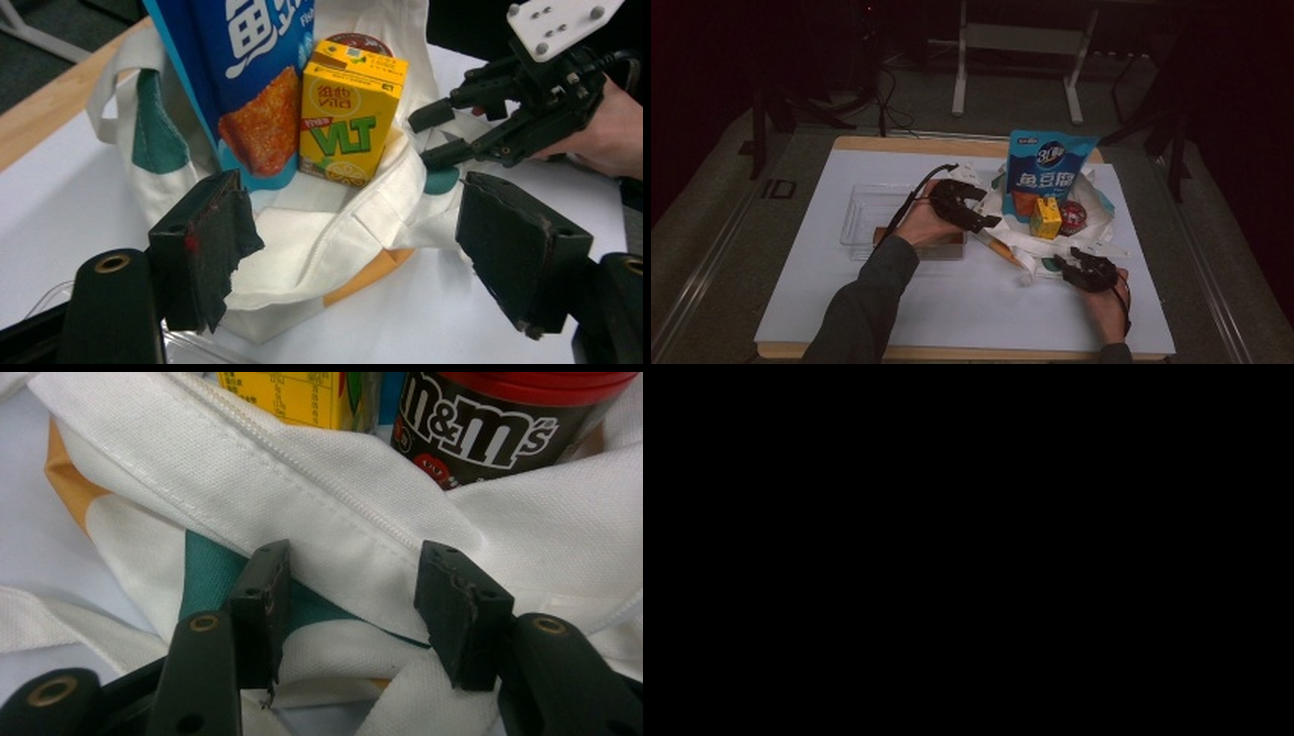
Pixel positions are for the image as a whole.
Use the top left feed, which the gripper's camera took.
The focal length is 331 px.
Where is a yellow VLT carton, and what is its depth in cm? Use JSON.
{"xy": [349, 114], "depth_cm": 22.3}
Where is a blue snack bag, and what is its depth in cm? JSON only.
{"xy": [228, 61], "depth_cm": 16.1}
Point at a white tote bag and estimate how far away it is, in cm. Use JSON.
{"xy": [326, 235], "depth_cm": 19.9}
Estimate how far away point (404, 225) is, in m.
0.205
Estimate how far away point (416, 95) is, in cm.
33.4
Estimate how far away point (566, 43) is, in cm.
20.1
